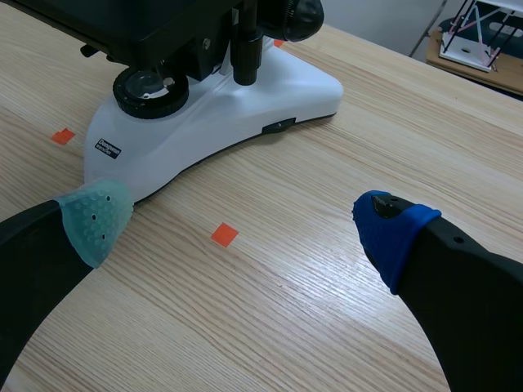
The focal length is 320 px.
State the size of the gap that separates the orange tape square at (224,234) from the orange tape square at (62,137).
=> About 19.6 cm
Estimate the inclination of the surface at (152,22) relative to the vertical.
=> About 85°
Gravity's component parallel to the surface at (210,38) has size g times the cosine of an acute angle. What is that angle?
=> About 3°
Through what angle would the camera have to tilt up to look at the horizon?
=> About 59°
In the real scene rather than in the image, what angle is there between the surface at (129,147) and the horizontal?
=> About 21°
